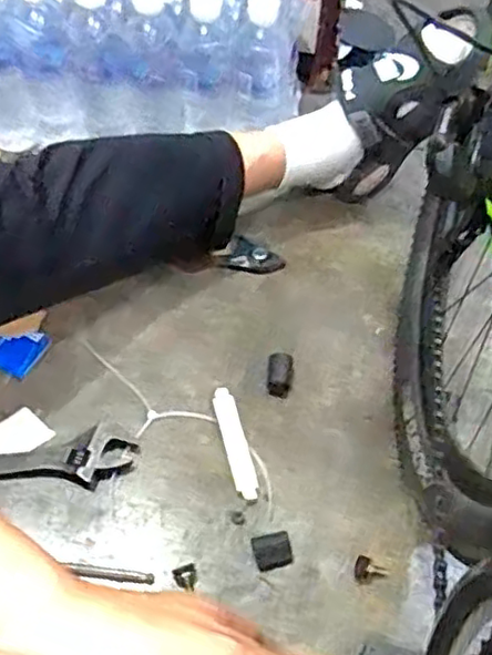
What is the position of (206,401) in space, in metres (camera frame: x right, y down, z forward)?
(-0.040, 0.078, 0.738)

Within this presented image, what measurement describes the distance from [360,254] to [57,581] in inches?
26.60

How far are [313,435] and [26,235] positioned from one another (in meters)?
0.332

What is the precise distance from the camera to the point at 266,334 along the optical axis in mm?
789

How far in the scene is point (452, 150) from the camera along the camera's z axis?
0.530 meters

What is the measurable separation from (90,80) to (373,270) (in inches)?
15.84

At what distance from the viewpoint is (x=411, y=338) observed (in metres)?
0.722

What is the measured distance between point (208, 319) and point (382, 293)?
0.209m

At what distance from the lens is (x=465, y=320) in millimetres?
828

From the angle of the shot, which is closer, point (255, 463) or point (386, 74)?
point (255, 463)

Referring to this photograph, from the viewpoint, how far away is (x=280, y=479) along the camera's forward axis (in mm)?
696

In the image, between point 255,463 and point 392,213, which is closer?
point 255,463

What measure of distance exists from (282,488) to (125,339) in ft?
0.777

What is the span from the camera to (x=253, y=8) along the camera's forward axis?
812 mm

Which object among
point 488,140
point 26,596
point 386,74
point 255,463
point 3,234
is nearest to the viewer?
point 26,596

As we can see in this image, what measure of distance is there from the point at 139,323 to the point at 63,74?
1.026 ft

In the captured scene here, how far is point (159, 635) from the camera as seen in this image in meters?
0.270

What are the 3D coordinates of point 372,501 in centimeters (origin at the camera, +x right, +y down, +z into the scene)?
(12.2, 16.7, 67.0)

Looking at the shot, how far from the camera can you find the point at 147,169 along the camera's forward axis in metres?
0.721

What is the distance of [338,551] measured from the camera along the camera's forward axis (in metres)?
0.643

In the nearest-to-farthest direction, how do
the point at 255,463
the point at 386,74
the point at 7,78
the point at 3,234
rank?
the point at 3,234 < the point at 255,463 < the point at 386,74 < the point at 7,78

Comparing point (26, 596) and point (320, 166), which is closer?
point (26, 596)

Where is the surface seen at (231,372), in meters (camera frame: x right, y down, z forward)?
(-0.015, 0.049, 0.763)
